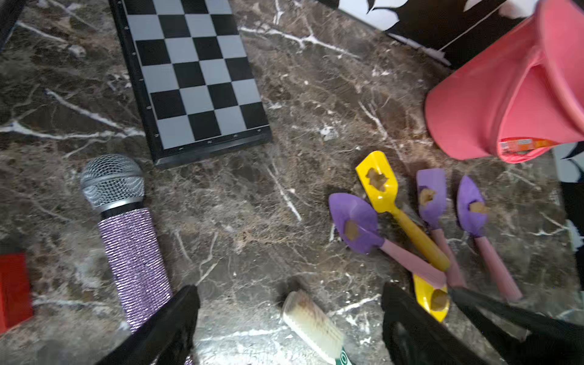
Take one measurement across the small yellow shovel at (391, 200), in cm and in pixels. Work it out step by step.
Actual size: about 17.3 cm
Edge pixels: (365, 158), (425, 256)
Size in pixels = sqrt((425 - 365)^2 + (256 - 158)^2) = 115 px
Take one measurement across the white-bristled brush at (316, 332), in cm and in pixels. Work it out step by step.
Actual size: about 4.0 cm
Edge pixels: (306, 342), (330, 320)
Size in pixels = sqrt((330 - 306)^2 + (342 - 320)^2) = 33 px
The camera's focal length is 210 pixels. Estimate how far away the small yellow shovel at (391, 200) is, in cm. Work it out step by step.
Depth = focal length * actual size / size in pixels = 210 * 17.3 / 115 = 31.6 cm
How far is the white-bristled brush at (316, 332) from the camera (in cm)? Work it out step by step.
Depth = focal length * actual size / size in pixels = 210 * 4.0 / 33 = 25.5 cm
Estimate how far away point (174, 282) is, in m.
0.231
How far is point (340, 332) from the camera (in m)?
0.276
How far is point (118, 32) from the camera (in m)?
0.235
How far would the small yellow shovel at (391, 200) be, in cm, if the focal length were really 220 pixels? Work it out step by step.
Depth = focal length * actual size / size in pixels = 220 * 17.3 / 115 = 33.1 cm
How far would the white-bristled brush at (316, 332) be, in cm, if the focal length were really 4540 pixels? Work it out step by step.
Depth = focal length * actual size / size in pixels = 4540 * 4.0 / 33 = 550.3 cm
